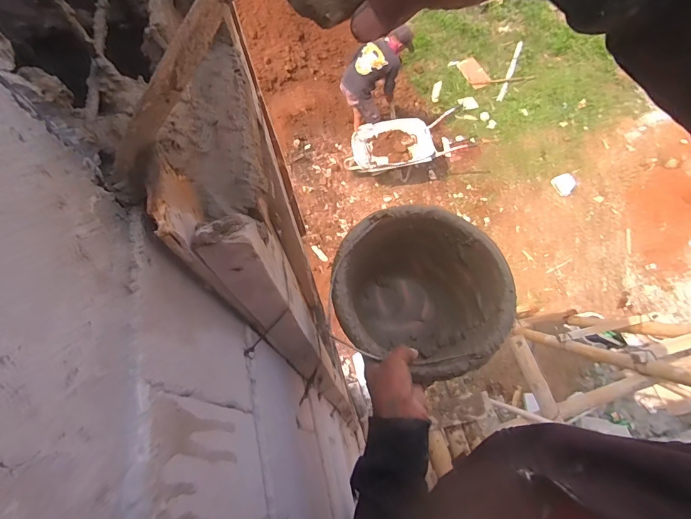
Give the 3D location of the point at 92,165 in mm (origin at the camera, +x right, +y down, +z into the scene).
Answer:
(-139, -52, 223)

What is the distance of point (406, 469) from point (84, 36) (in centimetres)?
46.4

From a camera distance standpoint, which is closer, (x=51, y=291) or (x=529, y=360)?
(x=51, y=291)

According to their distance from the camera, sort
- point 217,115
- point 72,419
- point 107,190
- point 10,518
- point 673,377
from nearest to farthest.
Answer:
point 10,518 < point 72,419 < point 107,190 < point 217,115 < point 673,377

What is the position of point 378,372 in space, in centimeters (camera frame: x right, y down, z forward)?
(3.9, 13.4, 48.1)

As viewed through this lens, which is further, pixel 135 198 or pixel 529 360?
pixel 529 360

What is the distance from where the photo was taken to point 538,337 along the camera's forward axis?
2.286 m

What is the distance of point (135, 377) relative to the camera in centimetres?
20.6

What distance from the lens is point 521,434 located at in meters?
0.396

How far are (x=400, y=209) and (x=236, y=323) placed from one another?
0.310 meters

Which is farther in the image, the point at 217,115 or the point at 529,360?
the point at 529,360

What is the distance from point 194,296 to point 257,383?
146 mm

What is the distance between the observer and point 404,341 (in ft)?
2.242

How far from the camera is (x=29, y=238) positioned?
0.166m

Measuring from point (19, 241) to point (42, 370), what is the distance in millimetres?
52

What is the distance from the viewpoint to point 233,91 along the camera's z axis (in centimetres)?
37.2

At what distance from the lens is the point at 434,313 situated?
2.301 ft

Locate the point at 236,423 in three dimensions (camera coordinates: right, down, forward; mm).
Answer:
(-89, 135, 335)

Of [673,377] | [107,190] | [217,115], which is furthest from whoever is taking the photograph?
[673,377]

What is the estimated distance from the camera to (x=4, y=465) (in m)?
0.131

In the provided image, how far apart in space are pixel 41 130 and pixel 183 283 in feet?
0.420

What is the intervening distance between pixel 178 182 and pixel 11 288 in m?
0.136

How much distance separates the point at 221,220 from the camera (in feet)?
0.902
